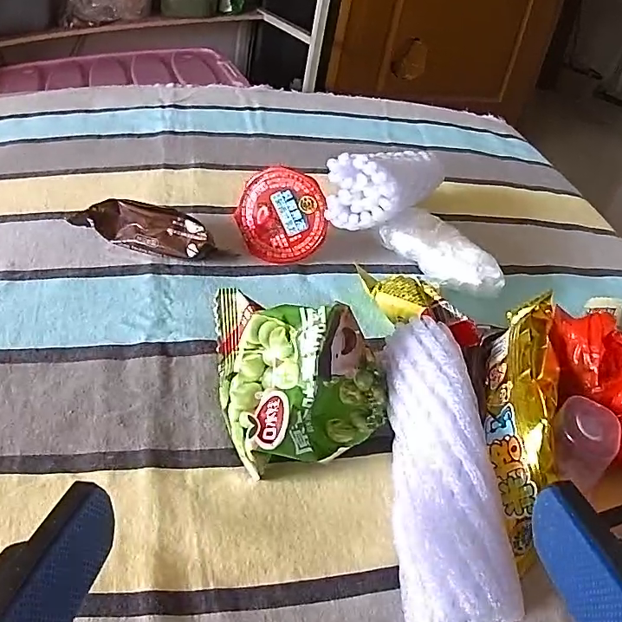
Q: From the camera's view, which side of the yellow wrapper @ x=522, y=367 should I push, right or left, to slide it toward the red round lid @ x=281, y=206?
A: right
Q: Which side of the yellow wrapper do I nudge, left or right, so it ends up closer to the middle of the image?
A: right
